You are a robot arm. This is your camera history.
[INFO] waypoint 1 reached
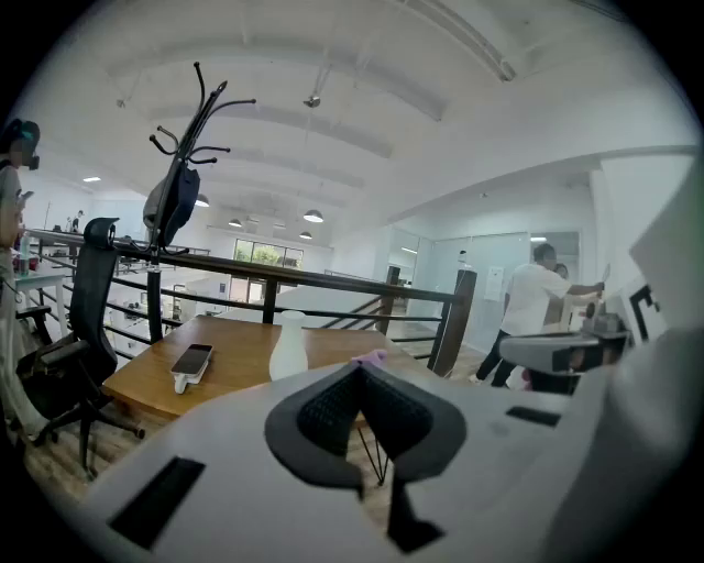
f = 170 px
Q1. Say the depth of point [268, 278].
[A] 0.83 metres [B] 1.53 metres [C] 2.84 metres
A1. A

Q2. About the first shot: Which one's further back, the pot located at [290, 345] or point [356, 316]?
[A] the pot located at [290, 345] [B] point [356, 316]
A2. B

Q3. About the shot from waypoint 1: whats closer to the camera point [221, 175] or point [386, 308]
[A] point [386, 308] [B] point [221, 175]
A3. A

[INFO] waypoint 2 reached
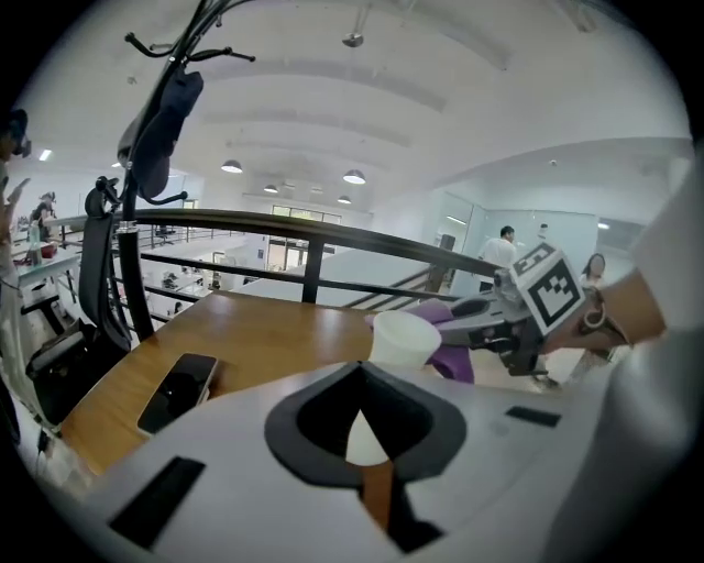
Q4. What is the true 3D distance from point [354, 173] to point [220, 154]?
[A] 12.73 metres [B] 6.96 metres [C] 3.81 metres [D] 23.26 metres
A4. C

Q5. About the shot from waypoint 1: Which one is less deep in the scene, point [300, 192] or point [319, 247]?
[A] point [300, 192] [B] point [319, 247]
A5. A

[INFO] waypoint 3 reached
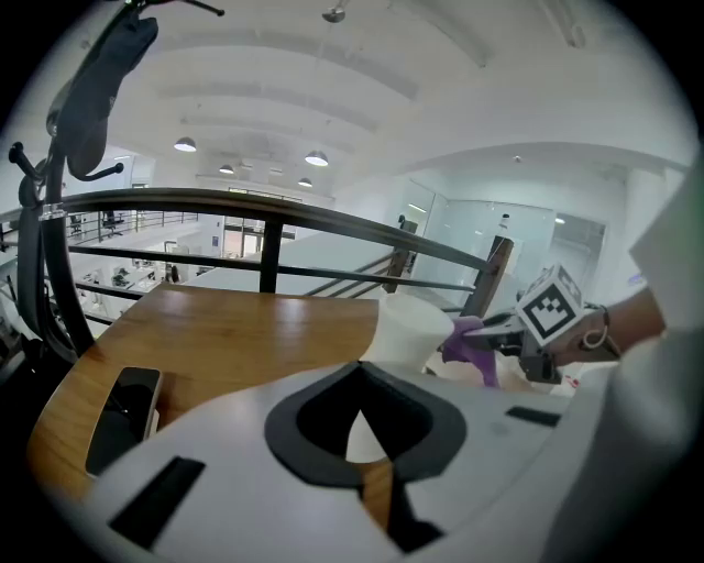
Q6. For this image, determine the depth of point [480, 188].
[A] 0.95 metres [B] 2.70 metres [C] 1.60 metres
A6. B

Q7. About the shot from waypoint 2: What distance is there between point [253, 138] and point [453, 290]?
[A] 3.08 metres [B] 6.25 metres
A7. B

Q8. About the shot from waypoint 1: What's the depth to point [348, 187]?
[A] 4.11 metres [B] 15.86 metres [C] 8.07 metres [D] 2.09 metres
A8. A

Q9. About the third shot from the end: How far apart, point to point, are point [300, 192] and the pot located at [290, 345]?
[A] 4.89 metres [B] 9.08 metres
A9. A

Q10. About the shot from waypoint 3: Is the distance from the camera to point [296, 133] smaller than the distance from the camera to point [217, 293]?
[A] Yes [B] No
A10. B

